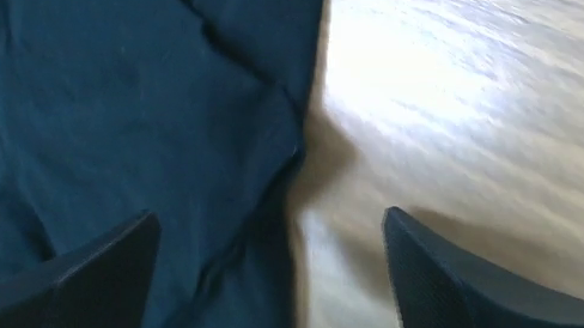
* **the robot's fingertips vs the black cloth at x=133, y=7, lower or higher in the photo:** Lower.
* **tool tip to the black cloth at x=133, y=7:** 13 cm.
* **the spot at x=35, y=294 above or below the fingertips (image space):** Below.
